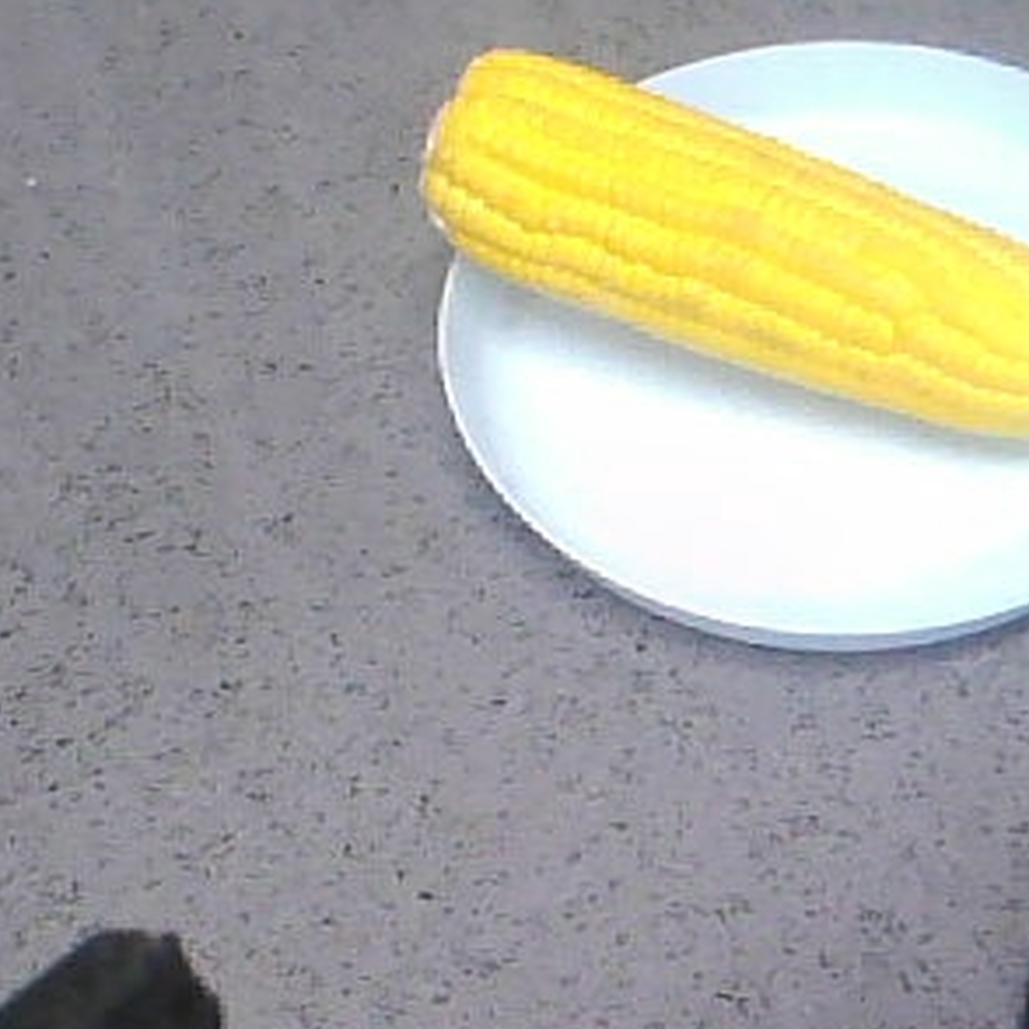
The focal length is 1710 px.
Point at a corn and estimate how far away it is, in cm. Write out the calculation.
Position in the image: (589, 187)
Opposite edges: (785, 378), (863, 176)
Span in the image = √((863 - 785)² + (378 - 176)²) = 217 px
True span ≈ 4.6 cm
Distance from the camera = focal length · true span / span in the image = 1710 · 4.6 / 217 = 36.2 cm
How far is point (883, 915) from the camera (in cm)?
33.2
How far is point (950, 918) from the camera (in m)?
0.330
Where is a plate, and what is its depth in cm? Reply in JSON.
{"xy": [775, 516], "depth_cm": 38.1}
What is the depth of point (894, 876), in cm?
33.6
